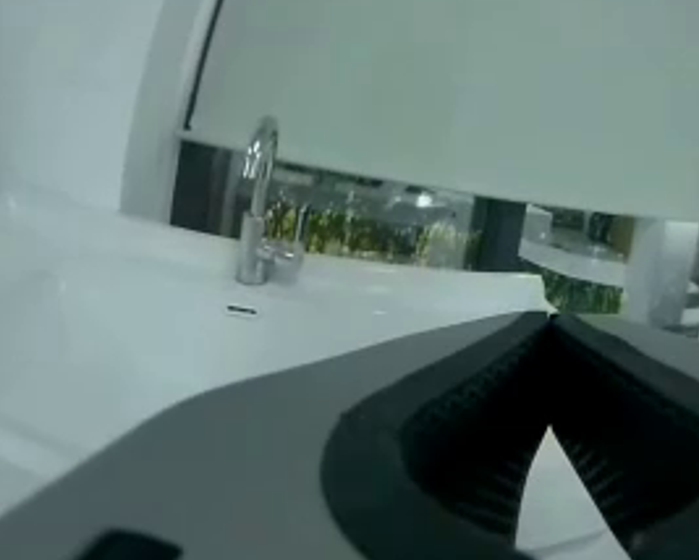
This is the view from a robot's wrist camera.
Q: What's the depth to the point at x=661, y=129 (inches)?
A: The point at x=661, y=129 sits about 30.9 in away.
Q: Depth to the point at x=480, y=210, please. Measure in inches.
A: I'd estimate 41.0 in.
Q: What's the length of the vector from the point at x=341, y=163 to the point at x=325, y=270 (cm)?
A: 25.1 cm
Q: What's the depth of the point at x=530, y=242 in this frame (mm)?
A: 1310 mm from the camera.
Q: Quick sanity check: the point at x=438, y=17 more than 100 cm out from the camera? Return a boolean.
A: false
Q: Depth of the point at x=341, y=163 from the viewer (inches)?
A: Looks like 33.3 in.
